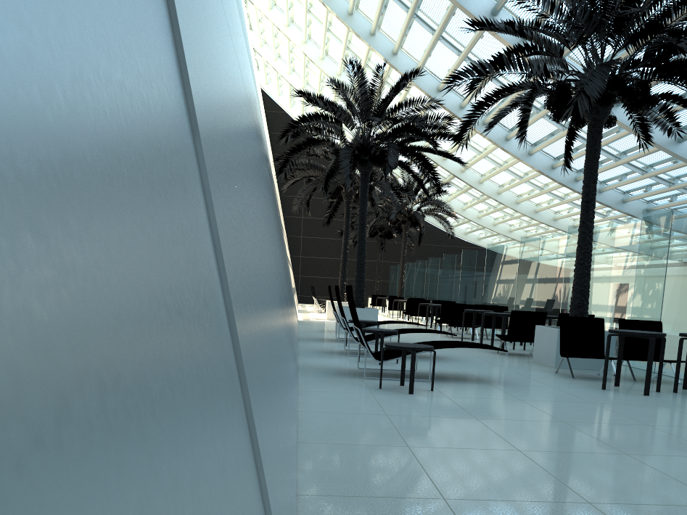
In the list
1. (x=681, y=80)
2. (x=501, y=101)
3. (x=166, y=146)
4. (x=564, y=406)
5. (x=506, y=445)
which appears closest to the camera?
(x=166, y=146)

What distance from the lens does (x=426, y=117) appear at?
51.7ft

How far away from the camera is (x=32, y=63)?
669 millimetres

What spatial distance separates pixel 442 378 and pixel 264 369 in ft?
19.5

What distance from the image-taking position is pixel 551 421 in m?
5.64

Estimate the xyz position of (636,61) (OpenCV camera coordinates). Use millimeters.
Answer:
(4967, -3266, 11395)

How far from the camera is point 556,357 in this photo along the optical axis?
10222 millimetres

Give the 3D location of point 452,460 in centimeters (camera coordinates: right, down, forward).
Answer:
(73, 135, 408)

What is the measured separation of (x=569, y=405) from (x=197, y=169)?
5.78 metres

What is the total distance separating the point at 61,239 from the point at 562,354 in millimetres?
9622

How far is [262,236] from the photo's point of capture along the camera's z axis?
4776 millimetres

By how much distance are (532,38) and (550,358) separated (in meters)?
5.10

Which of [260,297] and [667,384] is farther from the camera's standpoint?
[667,384]

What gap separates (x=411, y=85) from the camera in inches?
948

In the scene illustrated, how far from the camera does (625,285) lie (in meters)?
11.6

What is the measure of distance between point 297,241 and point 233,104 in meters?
36.9

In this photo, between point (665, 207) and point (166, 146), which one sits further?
point (665, 207)

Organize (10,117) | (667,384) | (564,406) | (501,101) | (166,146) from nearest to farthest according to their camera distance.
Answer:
(10,117) < (166,146) < (564,406) < (667,384) < (501,101)

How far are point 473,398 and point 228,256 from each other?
520 centimetres

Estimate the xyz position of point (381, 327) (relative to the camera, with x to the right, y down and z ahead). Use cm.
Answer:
(114, 212, 1912)

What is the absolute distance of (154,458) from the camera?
2.58 feet

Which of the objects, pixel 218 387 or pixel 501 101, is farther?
pixel 501 101

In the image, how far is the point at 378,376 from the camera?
319 inches
